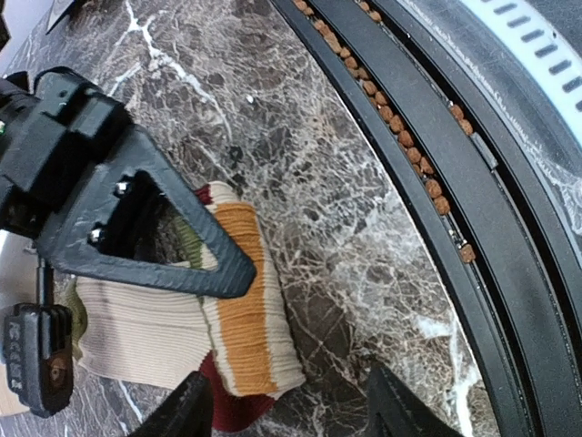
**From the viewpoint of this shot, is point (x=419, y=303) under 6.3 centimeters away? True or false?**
False.

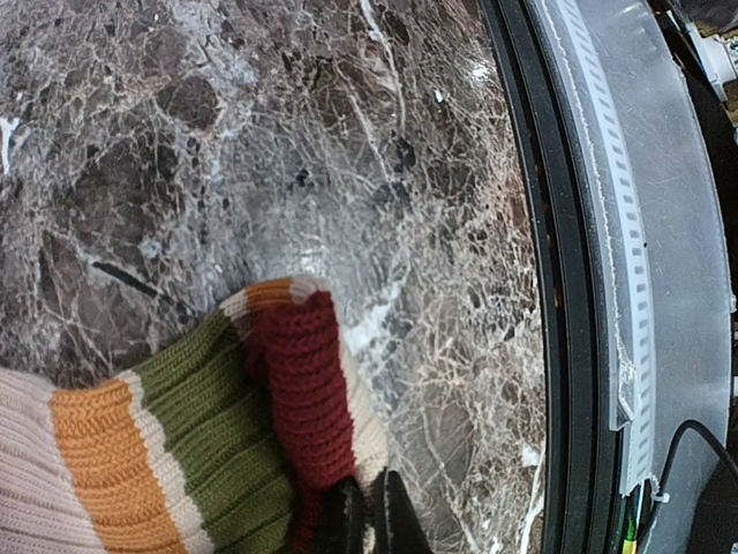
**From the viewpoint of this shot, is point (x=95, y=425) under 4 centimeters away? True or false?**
False.

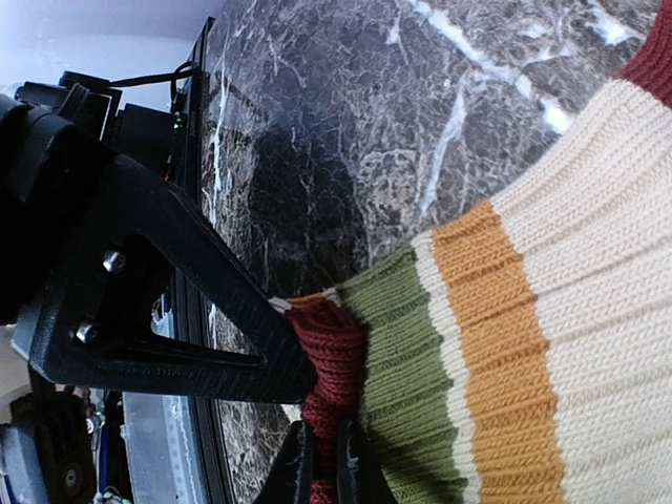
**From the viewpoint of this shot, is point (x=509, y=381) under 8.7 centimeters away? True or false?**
True.

